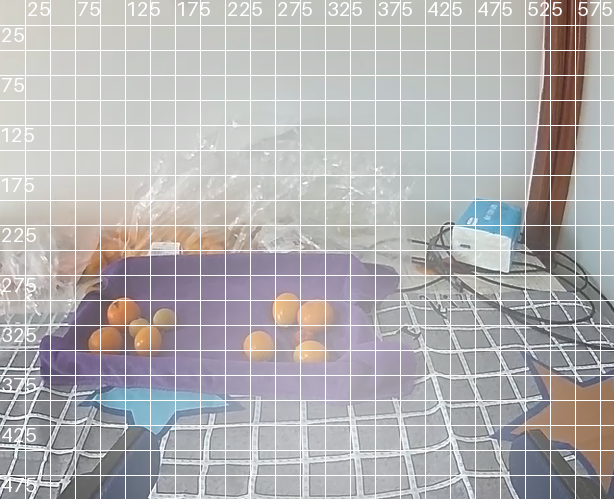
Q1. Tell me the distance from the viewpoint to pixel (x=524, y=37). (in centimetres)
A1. 56.4 cm

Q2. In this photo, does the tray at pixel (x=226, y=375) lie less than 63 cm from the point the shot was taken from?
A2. Yes

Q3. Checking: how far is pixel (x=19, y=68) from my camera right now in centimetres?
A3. 54.5 cm

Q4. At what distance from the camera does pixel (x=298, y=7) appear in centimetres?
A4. 55.1 cm

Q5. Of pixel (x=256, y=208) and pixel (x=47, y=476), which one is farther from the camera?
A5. Pixel (x=256, y=208)

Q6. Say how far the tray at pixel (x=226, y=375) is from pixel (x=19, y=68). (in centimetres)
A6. 64.4 cm

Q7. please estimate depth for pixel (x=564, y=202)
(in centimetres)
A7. 62.7 cm

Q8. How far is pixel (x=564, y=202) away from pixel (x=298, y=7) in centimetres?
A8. 54.3 cm

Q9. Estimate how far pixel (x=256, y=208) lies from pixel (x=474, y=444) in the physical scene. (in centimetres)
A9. 44.9 cm

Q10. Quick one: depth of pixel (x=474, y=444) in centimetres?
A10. 29.5 cm

